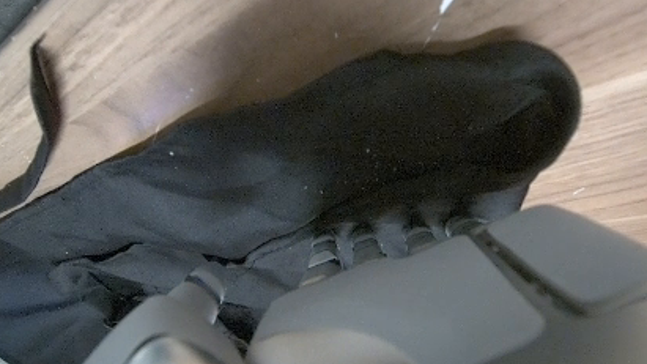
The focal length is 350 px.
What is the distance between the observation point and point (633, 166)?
12.4 cm

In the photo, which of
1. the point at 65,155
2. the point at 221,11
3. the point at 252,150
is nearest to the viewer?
the point at 221,11

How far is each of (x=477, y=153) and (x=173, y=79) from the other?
0.313ft

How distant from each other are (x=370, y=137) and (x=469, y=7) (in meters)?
0.04

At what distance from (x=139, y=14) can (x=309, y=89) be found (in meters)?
0.05

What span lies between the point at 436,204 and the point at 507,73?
0.137ft

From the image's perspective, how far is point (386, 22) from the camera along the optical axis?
0.09m

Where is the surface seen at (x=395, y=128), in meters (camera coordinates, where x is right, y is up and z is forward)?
(0.021, 0.015, 0.102)

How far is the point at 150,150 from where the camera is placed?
125mm

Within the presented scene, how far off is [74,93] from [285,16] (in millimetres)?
79

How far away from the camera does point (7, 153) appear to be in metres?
0.14

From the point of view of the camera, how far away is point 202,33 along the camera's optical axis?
0.09m

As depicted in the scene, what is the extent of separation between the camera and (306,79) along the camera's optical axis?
0.10 metres

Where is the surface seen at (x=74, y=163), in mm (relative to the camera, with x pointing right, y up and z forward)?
(-102, 7, 141)

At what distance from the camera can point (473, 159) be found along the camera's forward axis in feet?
0.36

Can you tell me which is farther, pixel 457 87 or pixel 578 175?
pixel 578 175

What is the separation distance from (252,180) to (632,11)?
112 millimetres

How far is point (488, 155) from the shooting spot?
0.11m

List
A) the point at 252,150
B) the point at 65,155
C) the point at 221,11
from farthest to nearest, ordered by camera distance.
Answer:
the point at 65,155
the point at 252,150
the point at 221,11

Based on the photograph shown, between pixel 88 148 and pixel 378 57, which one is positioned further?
pixel 88 148

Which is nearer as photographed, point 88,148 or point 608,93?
point 608,93

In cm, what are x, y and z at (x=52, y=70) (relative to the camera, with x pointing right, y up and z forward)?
(-8.5, 3.3, 10.8)

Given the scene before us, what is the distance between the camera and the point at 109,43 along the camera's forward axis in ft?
0.32
